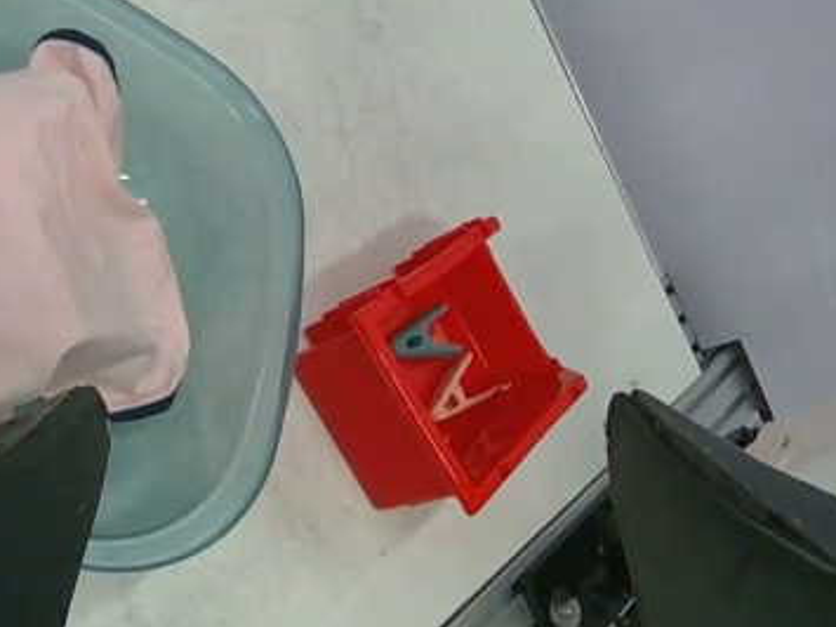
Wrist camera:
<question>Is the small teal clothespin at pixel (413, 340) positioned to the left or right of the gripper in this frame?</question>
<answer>Right.</answer>
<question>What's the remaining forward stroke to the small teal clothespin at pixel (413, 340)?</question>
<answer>26.4 centimeters.</answer>
